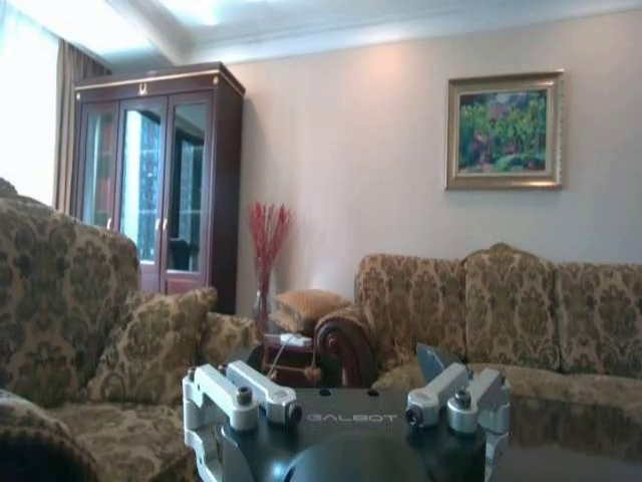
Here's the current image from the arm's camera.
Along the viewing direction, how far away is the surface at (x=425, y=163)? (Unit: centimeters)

262.3 centimeters

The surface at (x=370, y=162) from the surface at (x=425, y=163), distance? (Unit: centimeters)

44.4 centimeters

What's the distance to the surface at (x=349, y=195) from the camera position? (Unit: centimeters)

277.3 centimeters

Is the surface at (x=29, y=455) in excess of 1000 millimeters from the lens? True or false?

false

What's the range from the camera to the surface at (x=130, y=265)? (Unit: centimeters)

151.9 centimeters

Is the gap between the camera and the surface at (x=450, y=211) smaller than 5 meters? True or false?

true

